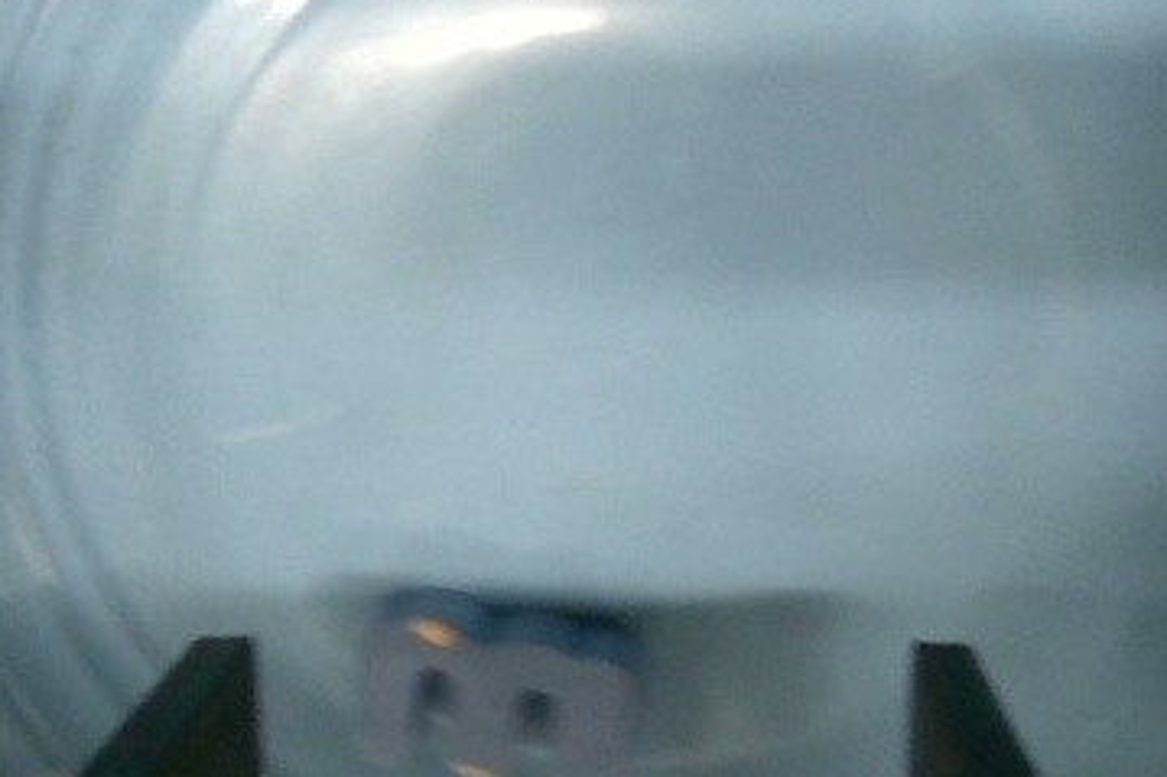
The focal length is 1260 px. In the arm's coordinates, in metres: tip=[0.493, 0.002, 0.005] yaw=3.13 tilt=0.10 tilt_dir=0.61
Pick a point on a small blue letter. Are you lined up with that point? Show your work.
Small blue letter: pixel (495, 697)
Spot straight below the gripper: (582, 724)
Offset right in the image ~ -0.011 m
Offset up in the image ~ 0.003 m
Image right, in the arm's axes = (cos(yaw), sin(yaw)) = (cos(3.13), sin(3.13)) = (-1.000, 0.012)
Image up, in the arm's axes = (-sin(yaw), cos(yaw)) = (-0.012, -1.000)
Move = offset right * image right + offset up * image up = -0.011 * (-1.000, 0.012) + 0.003 * (-0.012, -1.000) = (0.011, -0.003) m
Goal = tip + move = (0.493, 0.002) + (0.011, -0.003) = (0.504, -0.001) m
Distance to move = sqrt(0.011**2 + (-0.003)**2) = 0.011 m
Lined up (within 0.02 m)? 0.011 < 0.02, so yes
